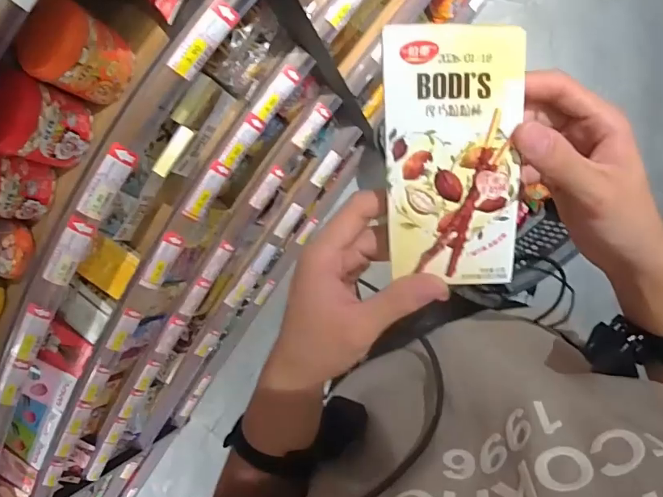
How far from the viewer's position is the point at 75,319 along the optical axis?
2.538 ft

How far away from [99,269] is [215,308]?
1.819 ft

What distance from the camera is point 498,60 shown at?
21.9cm

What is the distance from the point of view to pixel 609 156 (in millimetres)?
248

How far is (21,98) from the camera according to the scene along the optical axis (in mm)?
410

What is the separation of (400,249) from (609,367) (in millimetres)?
195

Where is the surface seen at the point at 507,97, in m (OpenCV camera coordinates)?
(0.087, -0.075, 0.228)

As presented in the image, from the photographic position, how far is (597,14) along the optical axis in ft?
4.649

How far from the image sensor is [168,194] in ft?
2.537

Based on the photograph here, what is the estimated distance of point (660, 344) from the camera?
0.305 m

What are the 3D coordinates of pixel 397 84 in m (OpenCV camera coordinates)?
(0.032, -0.080, 0.234)

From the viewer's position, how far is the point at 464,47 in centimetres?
22.0

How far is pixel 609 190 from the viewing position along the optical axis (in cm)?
23.6

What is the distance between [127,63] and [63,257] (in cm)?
24.2

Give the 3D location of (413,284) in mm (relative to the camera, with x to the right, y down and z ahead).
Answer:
(46, 20, 279)

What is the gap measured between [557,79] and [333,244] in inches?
6.43
